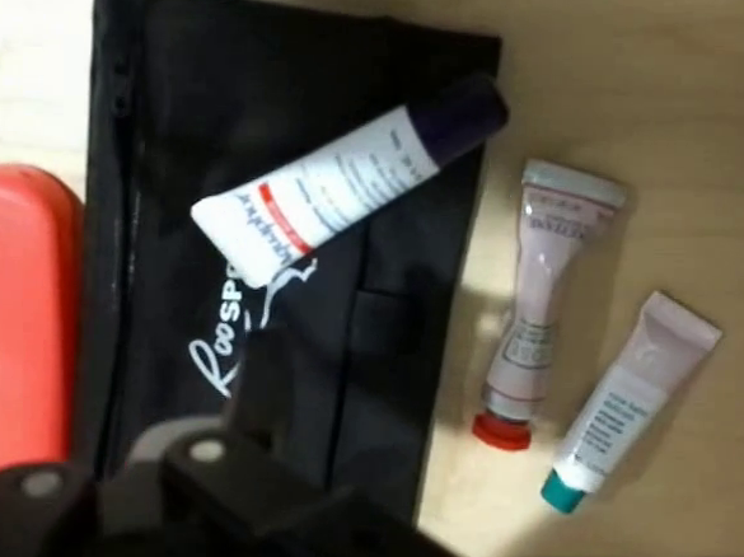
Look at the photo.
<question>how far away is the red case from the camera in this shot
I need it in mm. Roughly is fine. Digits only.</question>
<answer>256</answer>
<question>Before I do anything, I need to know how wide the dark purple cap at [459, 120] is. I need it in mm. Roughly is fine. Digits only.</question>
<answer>21</answer>
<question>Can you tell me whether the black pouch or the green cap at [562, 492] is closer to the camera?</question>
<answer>black pouch</answer>
